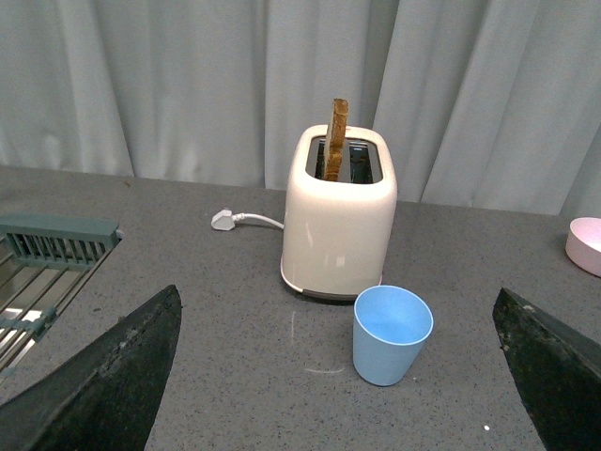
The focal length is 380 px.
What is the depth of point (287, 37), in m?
0.591
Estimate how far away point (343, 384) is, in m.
0.393
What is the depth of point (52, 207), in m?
0.659
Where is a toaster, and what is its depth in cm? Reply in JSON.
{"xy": [338, 225], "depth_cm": 41.7}
